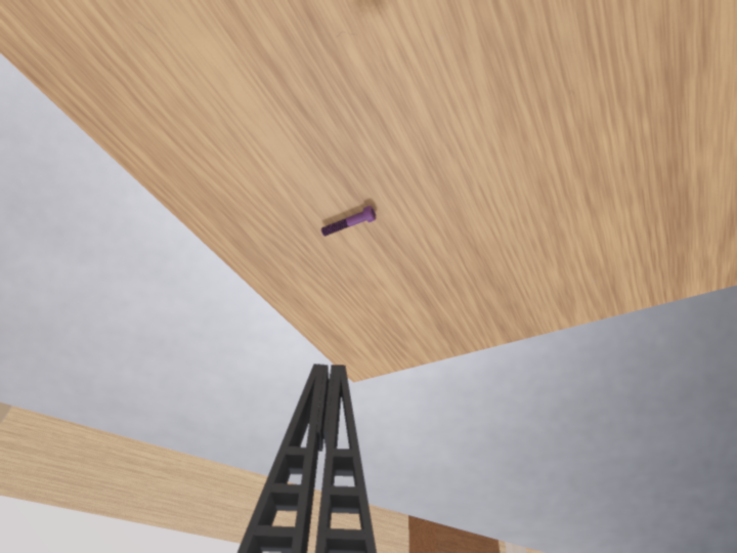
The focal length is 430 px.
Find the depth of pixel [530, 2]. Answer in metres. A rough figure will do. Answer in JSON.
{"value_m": 0.15}

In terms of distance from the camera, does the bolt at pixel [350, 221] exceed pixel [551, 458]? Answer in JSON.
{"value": false}

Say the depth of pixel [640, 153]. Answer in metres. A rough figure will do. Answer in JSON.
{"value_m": 0.18}

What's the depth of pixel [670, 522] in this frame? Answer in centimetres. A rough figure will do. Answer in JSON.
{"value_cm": 55}

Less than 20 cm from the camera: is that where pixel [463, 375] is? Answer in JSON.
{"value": false}

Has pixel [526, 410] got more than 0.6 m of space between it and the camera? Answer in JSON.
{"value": false}

